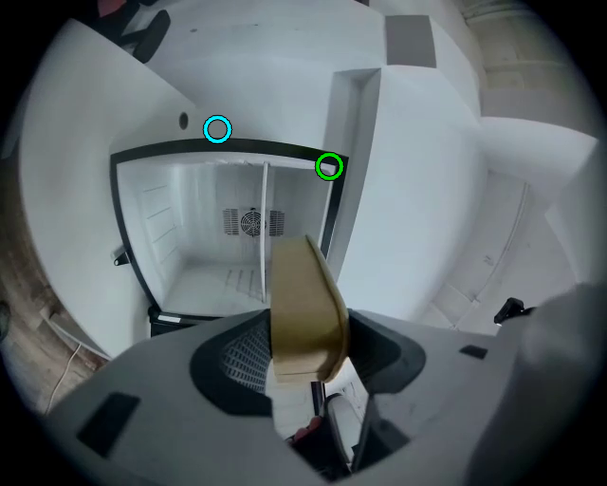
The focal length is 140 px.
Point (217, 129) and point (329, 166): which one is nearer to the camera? point (329, 166)
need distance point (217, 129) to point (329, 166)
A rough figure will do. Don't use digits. fifty-eight centimetres
